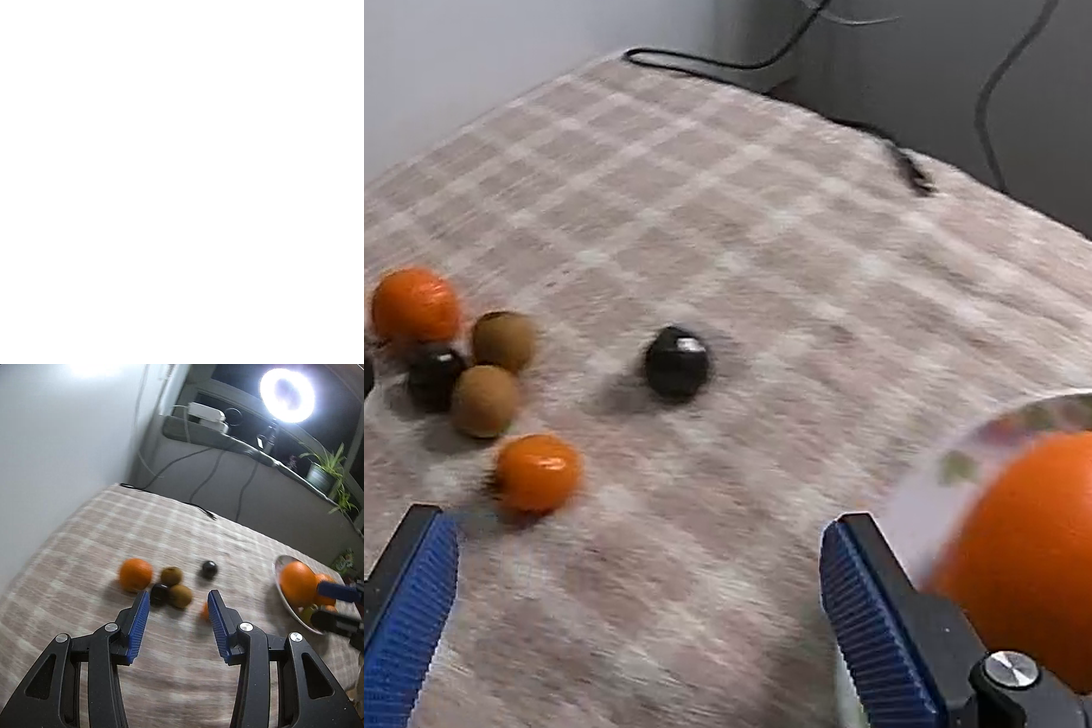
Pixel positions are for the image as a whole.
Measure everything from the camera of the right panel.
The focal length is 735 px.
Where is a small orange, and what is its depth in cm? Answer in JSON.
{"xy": [537, 473], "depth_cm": 22.4}
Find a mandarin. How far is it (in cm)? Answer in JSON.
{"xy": [416, 304], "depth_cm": 27.1}
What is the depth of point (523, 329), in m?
0.267
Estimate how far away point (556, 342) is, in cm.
28.7
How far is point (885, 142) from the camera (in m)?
0.369
